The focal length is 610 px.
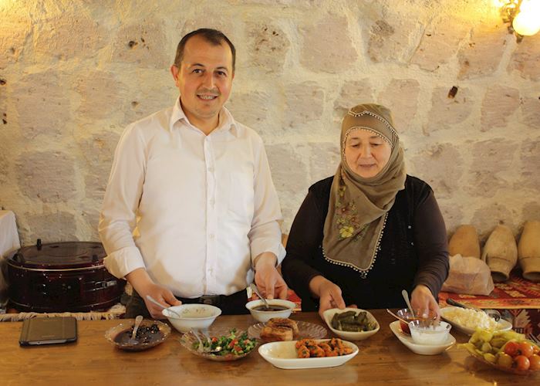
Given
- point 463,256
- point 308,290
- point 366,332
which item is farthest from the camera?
point 463,256

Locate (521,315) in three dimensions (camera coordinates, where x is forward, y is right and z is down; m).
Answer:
(3.30, 1.36, 0.66)

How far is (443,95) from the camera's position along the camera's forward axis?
12.8ft

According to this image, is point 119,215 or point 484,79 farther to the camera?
point 484,79

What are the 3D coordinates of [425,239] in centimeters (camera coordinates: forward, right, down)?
(229, 58, 17)

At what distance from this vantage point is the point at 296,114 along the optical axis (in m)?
3.78

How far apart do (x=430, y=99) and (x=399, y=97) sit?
0.21 metres

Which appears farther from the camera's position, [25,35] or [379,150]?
[25,35]

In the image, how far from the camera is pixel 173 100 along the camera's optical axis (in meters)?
3.66

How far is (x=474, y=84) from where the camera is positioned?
12.8ft

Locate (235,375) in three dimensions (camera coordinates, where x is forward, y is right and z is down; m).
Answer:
(1.57, -0.09, 0.47)

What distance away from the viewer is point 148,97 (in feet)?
12.0

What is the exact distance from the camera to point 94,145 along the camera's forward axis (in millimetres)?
3641

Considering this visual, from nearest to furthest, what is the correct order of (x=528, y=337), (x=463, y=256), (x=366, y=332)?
(x=366, y=332) → (x=528, y=337) → (x=463, y=256)

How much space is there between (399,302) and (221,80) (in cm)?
105

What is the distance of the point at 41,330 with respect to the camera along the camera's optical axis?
182 centimetres

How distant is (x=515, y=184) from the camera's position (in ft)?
13.3

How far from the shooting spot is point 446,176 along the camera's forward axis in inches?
156

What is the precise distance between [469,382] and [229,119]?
122 cm

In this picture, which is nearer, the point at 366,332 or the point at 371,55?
the point at 366,332

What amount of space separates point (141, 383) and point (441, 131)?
2942mm

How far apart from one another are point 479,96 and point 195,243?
2.53 meters

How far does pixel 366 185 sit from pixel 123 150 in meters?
0.91
